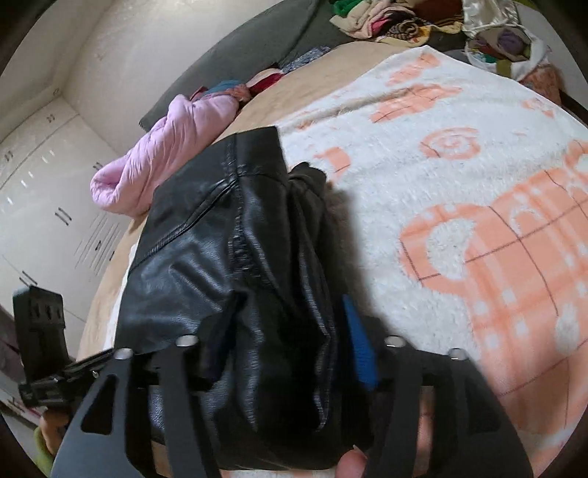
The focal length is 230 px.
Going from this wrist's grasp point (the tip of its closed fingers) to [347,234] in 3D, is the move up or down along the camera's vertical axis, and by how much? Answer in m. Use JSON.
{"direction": "up", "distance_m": 0.042}

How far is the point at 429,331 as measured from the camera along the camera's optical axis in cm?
10.1

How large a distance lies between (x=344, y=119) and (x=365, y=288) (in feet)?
0.934

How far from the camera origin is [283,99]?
0.711 meters

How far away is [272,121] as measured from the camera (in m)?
0.579

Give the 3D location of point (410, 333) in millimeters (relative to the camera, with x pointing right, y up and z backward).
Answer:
(66, -52, -107)

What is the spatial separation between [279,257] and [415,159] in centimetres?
16.6

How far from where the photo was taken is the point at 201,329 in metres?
0.080

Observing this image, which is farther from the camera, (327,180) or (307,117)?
(307,117)

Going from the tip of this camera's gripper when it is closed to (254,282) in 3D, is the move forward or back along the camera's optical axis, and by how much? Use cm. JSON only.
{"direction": "back", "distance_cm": 2.3}

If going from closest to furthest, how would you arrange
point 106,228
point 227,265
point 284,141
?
point 227,265, point 284,141, point 106,228

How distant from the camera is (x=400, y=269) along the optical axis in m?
0.136

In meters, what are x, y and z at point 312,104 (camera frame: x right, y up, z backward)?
(0.046, 0.319, -0.457)

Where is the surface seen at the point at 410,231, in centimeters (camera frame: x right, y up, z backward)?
(8.5, 0.7, -14.8)

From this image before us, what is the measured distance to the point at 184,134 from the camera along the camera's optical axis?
0.883 metres

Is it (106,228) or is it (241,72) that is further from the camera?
(106,228)

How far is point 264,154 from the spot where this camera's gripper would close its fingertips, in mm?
97

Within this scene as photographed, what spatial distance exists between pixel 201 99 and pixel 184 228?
1.267 meters

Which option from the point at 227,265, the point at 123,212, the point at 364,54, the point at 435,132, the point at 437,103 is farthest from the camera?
the point at 123,212

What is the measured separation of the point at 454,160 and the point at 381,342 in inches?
6.87

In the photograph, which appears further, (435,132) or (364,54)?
(364,54)

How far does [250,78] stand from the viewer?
1465 millimetres

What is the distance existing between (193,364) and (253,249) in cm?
6.2

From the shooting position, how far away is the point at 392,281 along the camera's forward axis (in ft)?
0.443

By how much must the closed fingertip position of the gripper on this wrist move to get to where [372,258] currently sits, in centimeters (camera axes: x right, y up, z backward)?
(5.6, 2.4, -2.6)

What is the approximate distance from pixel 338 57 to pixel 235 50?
3.604 feet

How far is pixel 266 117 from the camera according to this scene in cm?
65.3
